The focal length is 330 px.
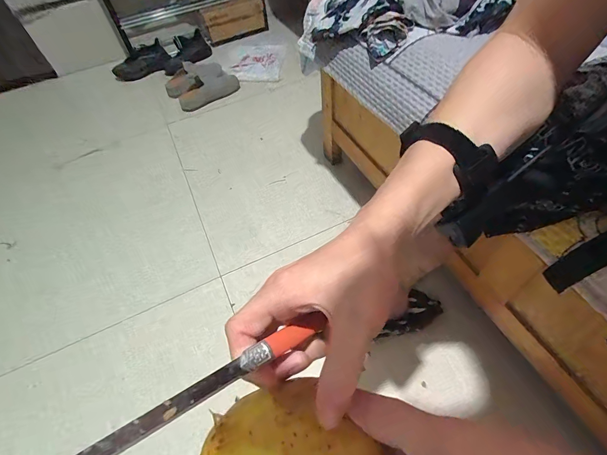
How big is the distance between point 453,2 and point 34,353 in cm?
122.7

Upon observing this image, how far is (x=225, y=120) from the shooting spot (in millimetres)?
1447

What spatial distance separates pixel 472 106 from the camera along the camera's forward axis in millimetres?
277

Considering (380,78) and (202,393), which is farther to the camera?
(380,78)

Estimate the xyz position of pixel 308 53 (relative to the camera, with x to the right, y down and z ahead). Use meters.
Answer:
(0.012, -0.425, 0.798)

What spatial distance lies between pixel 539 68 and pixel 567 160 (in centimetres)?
11.0

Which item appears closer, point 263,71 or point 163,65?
point 263,71

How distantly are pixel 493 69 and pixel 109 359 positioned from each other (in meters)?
0.918

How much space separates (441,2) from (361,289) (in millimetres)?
678

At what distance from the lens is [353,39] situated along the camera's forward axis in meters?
0.677

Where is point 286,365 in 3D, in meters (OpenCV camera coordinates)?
(-0.010, 0.087, 0.205)

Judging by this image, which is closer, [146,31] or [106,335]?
[106,335]

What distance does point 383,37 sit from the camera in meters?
0.630

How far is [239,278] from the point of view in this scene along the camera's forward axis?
87.2 cm

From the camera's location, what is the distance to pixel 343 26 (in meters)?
0.684

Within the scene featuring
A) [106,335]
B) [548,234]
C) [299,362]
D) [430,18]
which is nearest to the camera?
[299,362]

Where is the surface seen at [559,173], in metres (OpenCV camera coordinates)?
(0.257, -0.054, 0.327)

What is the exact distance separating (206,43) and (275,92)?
738 mm

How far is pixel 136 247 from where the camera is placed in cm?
97.2

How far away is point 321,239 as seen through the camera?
0.937 metres

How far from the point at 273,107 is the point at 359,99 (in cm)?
94.2

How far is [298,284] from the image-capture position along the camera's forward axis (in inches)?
7.67

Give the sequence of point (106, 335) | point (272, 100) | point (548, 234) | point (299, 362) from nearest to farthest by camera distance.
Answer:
1. point (299, 362)
2. point (548, 234)
3. point (106, 335)
4. point (272, 100)
